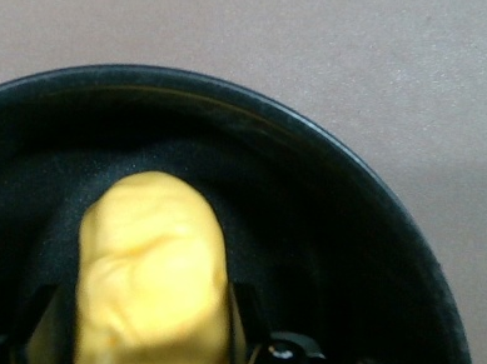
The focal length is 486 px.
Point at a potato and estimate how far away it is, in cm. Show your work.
Pixel: (152, 265)
Edges: (76, 299), (228, 299)
Size in the image = 228 − 76 = 152 px
Actual size ≈ 4.4 cm
Depth = focal length × actual size ÷ size in the image = 486 × 4.4 ÷ 152 = 14.1 cm
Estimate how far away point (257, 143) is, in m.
0.170
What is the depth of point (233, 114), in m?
0.132
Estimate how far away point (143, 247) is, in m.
0.141
